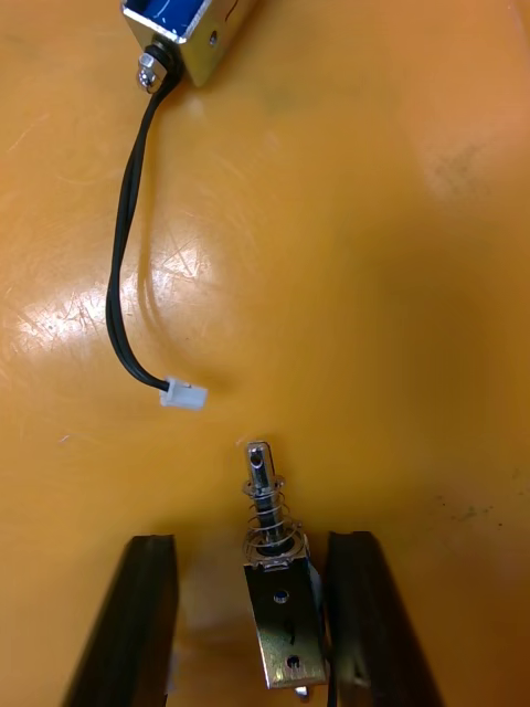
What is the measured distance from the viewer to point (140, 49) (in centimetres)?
9.4

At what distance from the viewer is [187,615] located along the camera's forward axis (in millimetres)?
105

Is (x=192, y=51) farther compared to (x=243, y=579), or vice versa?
(x=243, y=579)

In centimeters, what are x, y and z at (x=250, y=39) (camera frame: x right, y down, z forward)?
(-0.1, -6.6, 9.3)

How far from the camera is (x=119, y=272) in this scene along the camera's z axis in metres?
0.092

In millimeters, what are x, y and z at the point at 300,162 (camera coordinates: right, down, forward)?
(10, -40, 95)

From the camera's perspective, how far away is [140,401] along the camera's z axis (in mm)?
101

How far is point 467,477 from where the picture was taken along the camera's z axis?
10.1 cm

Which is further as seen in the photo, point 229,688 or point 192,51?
point 229,688

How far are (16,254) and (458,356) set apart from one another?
0.103 metres

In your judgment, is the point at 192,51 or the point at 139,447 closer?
the point at 192,51

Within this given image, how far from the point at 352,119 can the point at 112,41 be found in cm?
5.5

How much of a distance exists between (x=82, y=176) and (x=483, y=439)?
0.359 feet

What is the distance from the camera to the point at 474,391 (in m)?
0.099

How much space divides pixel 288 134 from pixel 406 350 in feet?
0.180

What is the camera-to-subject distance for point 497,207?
0.095 metres

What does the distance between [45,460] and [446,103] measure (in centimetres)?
12.2

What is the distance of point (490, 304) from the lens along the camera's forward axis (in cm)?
9.7

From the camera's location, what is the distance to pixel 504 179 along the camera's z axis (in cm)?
9.4

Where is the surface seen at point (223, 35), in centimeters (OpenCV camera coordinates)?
(-0.6, -6.2, 8.6)

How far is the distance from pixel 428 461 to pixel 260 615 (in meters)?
0.051
